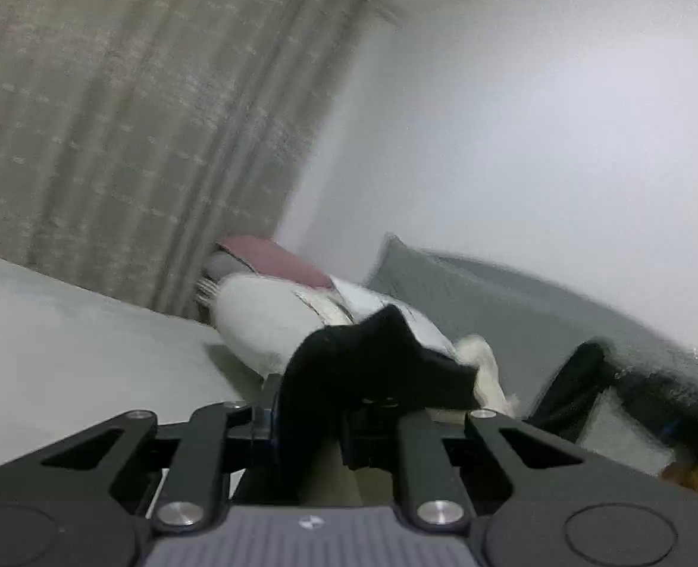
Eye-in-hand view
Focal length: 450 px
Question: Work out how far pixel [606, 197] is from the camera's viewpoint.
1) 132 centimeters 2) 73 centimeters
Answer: 1)

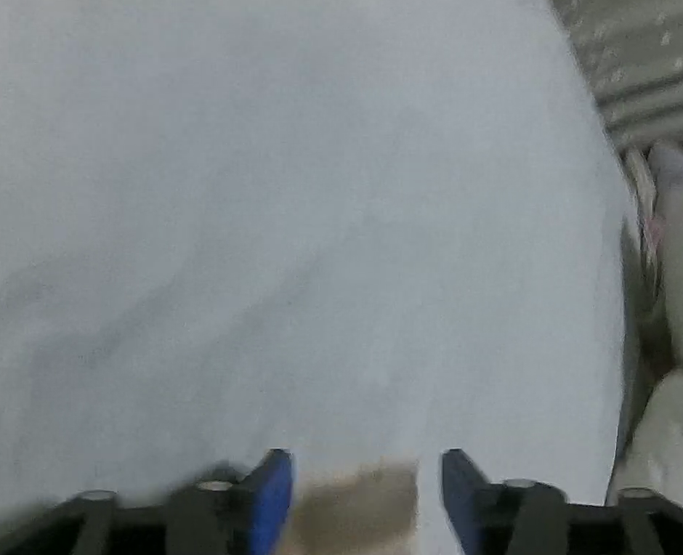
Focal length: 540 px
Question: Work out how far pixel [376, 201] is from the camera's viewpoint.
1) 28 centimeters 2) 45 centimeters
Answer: 1)

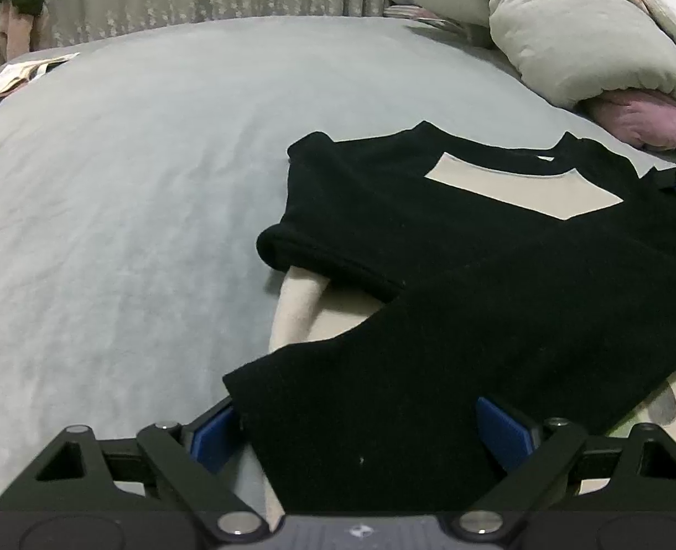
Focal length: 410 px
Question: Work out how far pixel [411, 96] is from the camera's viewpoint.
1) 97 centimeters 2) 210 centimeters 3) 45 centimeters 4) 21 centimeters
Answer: 3)

